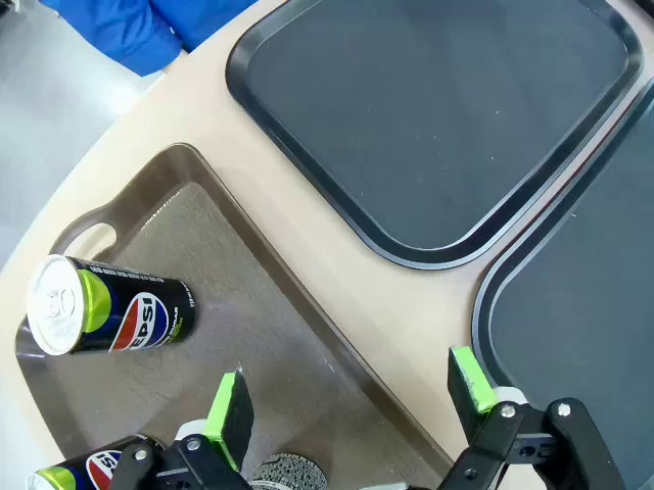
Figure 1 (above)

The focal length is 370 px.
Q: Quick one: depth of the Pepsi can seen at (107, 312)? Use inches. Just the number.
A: 6.4
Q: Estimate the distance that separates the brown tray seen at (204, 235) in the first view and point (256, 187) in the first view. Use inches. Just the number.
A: 2.1
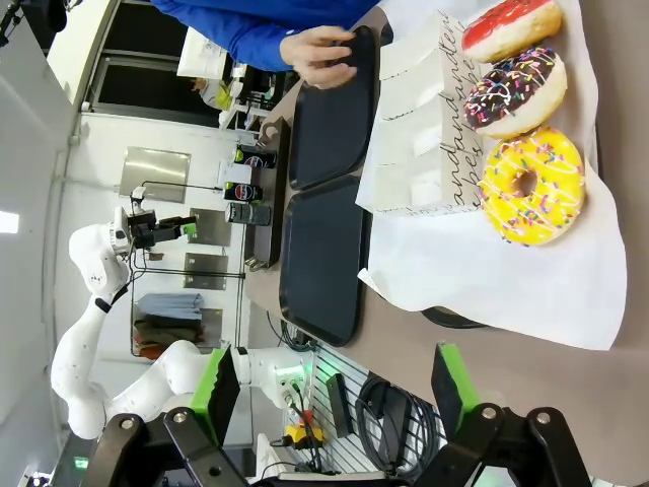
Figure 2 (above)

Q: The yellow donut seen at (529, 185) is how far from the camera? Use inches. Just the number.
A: 9.6
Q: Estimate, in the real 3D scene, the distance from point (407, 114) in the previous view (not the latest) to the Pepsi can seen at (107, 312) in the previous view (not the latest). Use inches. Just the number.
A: 9.1
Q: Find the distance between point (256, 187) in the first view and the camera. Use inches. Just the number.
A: 10.5
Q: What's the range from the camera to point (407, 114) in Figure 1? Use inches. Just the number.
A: 9.9
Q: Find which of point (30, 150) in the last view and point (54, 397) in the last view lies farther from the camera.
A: point (54, 397) in the last view
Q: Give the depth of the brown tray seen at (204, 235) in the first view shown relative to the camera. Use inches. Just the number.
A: 10.4
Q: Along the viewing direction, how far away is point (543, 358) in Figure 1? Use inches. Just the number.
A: 8.4
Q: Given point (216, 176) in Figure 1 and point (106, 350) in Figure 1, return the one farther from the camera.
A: point (216, 176) in Figure 1
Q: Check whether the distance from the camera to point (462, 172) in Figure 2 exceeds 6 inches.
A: Yes
